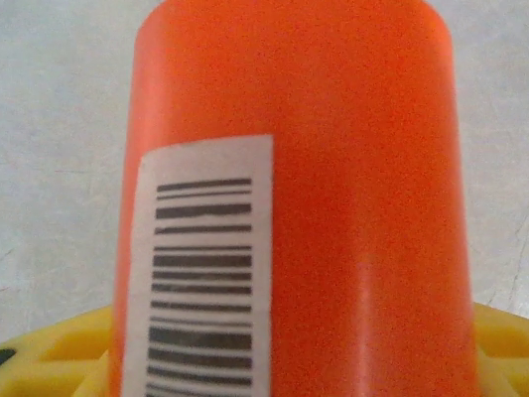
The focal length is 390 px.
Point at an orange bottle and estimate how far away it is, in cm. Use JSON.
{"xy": [294, 255], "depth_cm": 4.6}
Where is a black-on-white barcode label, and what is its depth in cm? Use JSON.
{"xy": [198, 298], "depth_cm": 4.8}
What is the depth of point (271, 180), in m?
0.048
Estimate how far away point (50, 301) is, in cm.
17.2
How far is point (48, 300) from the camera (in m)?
0.172
